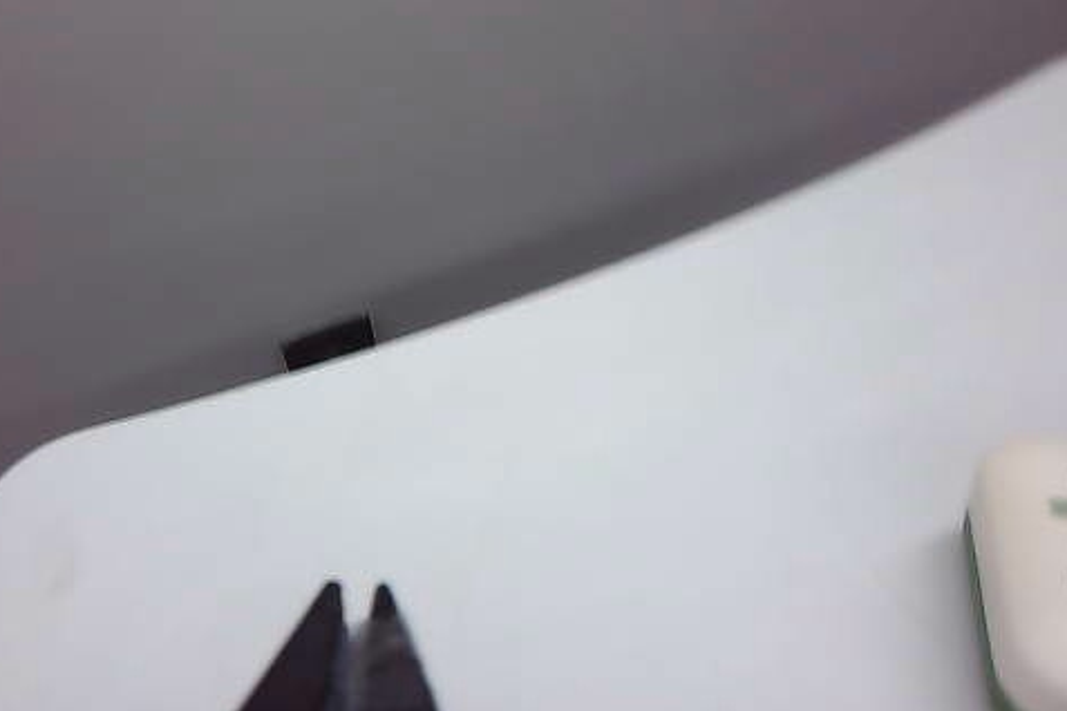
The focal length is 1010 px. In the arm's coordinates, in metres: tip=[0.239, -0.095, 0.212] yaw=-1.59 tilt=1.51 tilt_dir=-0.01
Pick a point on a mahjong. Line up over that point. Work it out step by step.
Mahjong: pixel (1063, 580)
Spot straight below the gripper: below the image
Gap right in the image ≈ 0.161 m
Gap up in the image ≈ 0.147 m
Image right, in the arm's axes = (cos(yaw), sin(yaw)) = (cos(-1.59), sin(-1.59)) = (-0.019, -1.000)
Image up, in the arm's axes = (-sin(yaw), cos(yaw)) = (1.000, -0.019)
Move = gap right × image right + gap up × image up = 0.161 × (-0.019, -1.000) + 0.147 × (1.000, -0.019) = (0.144, -0.164) m
New position = tip + move = (0.239, -0.095) + (0.144, -0.164) = (0.383, -0.259) m
Distance to move = √(0.144² + (-0.164)²) = 0.218 m
Lined up already (within 0.02 m)? 0.218 ≥ 0.02, so no
